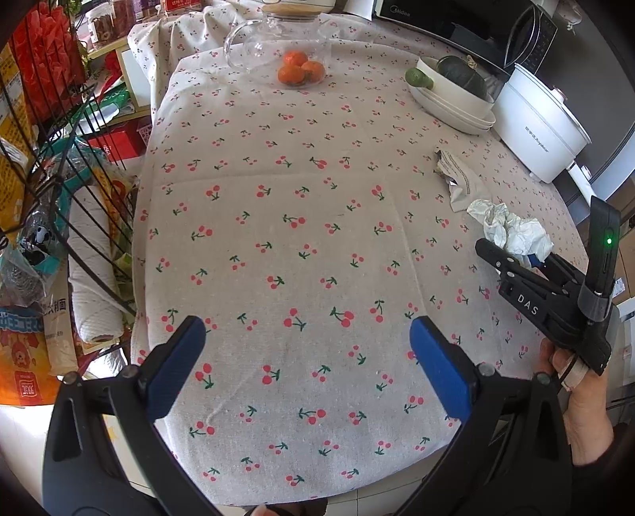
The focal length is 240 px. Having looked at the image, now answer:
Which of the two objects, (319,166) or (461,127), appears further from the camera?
(461,127)

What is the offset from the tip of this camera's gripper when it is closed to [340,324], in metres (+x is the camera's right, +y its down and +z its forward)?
(0.024, 0.019, 0.038)

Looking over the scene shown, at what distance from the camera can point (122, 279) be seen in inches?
7.60

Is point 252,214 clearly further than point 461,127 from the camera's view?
No

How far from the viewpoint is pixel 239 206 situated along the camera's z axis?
0.200 m

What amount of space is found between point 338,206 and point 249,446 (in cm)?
20.4

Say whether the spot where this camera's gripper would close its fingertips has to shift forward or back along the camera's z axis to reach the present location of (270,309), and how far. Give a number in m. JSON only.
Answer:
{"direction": "forward", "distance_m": 0.036}

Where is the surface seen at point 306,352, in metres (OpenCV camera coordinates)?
(0.000, 0.070, 0.157)

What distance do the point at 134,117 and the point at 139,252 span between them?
516mm

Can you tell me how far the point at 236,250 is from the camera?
0.599 ft

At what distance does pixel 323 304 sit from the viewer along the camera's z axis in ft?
0.569

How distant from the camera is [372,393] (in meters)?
0.148

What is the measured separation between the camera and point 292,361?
6.01 inches

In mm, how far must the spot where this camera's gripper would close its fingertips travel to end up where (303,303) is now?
42

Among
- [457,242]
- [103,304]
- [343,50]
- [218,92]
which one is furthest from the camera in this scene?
[343,50]

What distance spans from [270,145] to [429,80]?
0.258 meters

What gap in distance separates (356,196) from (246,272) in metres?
0.120

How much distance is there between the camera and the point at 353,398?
14.5 cm

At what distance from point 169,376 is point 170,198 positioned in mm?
172

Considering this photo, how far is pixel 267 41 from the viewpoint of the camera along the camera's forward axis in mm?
314

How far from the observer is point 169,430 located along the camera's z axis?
11.5cm

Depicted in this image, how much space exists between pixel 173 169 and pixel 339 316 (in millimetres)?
206

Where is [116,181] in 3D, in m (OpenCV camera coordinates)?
(-0.233, -0.083, 0.223)

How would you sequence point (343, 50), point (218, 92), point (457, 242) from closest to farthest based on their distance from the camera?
1. point (457, 242)
2. point (218, 92)
3. point (343, 50)

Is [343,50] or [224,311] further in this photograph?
[343,50]

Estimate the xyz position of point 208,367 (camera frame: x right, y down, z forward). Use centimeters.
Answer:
(-6.6, 7.9, 14.2)

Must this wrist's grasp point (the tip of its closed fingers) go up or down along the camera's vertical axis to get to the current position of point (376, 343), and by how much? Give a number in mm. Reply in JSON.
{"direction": "down", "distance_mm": 33}
